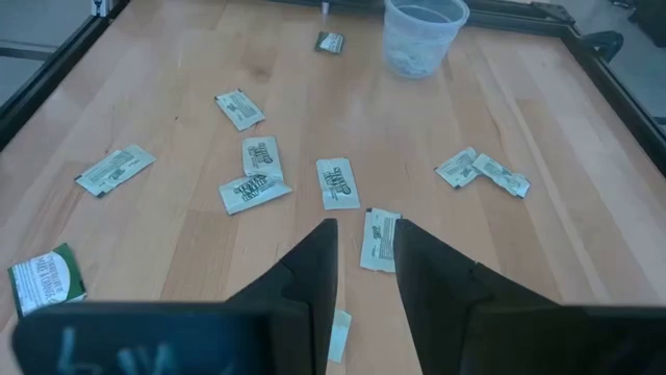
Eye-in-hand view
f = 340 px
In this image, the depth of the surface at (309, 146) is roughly 36.6cm.
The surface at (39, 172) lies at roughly 30.9cm from the camera.
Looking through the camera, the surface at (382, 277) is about 28.3cm away.
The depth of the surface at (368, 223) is 31.3cm.
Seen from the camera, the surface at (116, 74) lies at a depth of 40.5cm.
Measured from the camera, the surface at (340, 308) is 26.3cm away.
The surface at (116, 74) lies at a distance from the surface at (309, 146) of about 25.5cm.
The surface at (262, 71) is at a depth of 43.8cm.
